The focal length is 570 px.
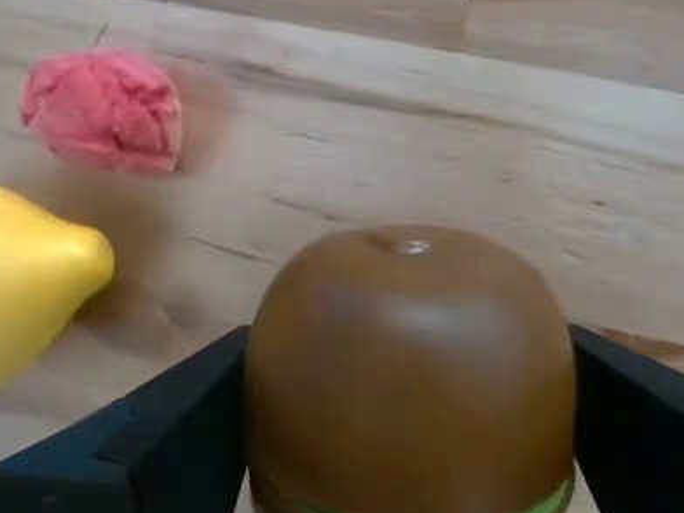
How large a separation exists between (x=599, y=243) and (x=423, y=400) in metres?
0.055

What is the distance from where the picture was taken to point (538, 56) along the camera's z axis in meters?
0.099

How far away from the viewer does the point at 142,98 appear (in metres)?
0.096

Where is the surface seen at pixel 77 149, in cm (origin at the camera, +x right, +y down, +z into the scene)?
(-4.5, -1.8, 9.6)

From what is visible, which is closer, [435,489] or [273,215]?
[435,489]

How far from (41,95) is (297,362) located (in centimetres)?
6.4

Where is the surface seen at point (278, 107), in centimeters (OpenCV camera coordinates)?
(-1.2, -2.9, 11.0)

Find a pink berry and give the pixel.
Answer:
(107, 109)

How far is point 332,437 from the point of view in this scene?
72mm

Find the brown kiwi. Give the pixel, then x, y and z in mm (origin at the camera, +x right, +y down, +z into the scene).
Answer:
(410,391), at (9, 17, 69)

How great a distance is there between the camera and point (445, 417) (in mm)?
69

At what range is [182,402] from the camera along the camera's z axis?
0.244 feet

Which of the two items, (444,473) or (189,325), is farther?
(189,325)

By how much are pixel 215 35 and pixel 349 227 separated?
0.045 metres

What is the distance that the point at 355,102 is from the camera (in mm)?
107

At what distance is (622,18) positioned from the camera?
0.312ft

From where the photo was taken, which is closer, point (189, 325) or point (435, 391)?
point (435, 391)

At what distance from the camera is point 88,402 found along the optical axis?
0.432 ft

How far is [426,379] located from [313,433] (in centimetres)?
1.7
